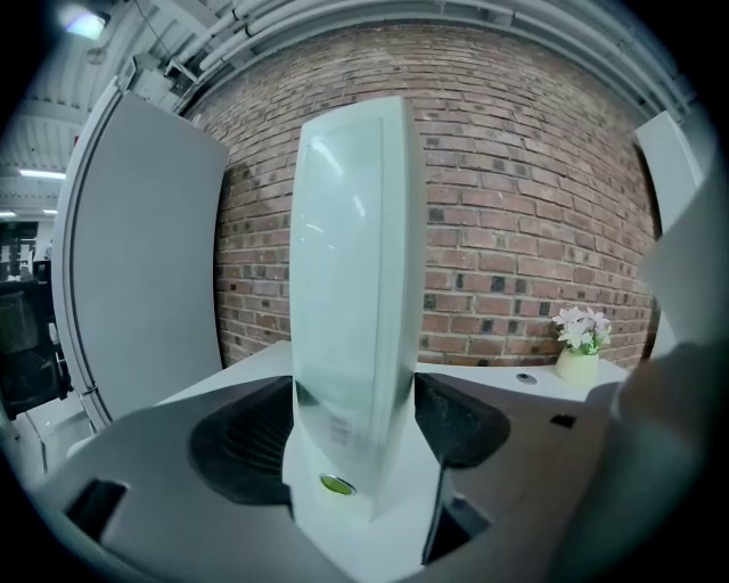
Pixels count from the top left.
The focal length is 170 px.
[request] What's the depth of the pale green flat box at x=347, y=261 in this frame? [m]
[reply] Approximately 0.065 m.
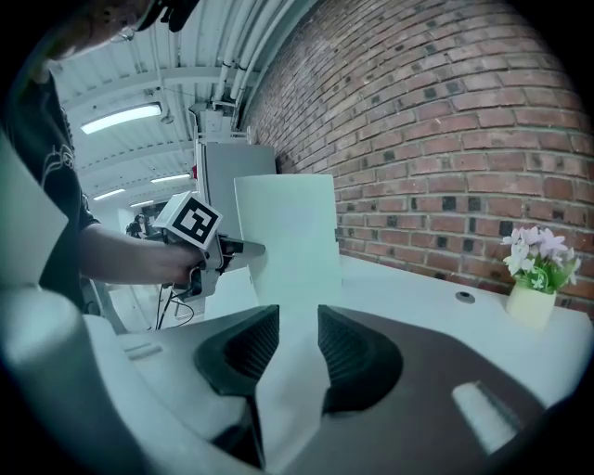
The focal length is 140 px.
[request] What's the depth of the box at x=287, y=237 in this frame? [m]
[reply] Approximately 0.322 m.
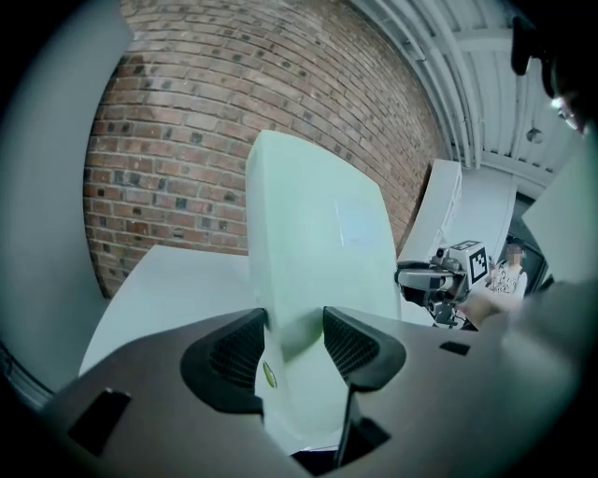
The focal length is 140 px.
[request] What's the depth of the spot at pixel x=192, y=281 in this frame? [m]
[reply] Approximately 0.345 m.
